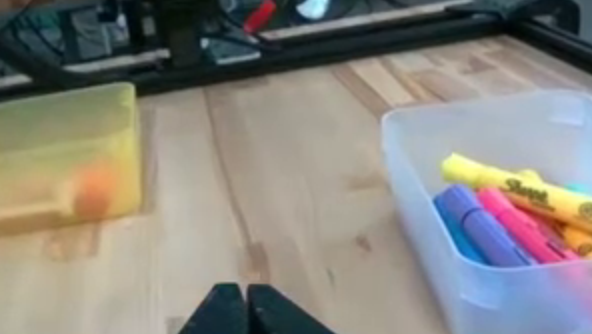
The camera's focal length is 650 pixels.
**Question:** Tell me which of the surface at (x=9, y=311) and the surface at (x=487, y=165) sits nearer to the lens.
**Answer:** The surface at (x=9, y=311).

**Question:** depth from camera for the surface at (x=447, y=71)
A rough figure will do.
**Answer:** Roughly 71cm.

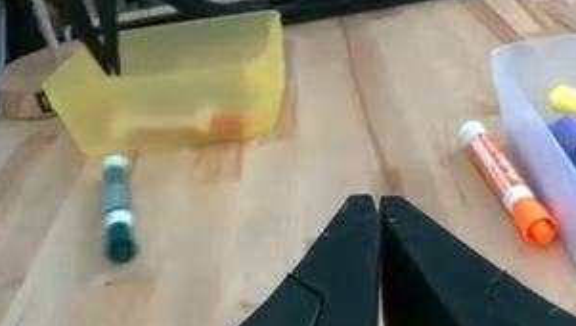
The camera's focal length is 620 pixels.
**Question:** Tell me which of the surface at (x=140, y=140) and the surface at (x=289, y=52) sits nearer to the lens.
**Answer:** The surface at (x=140, y=140).

**Question:** depth from camera for the surface at (x=146, y=234)
A rough figure will do.
**Answer:** Roughly 42cm.

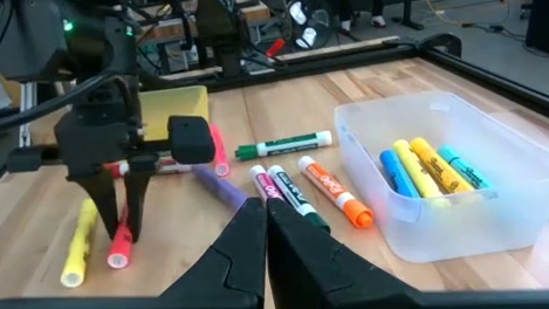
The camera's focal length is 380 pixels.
**Question:** Tell me which of the surface at (x=16, y=179) and the surface at (x=172, y=204) sits nearer to the lens.
**Answer:** The surface at (x=172, y=204).

**Question:** depth from camera for the surface at (x=294, y=174)
A rough figure will do.
**Answer:** Roughly 44cm.

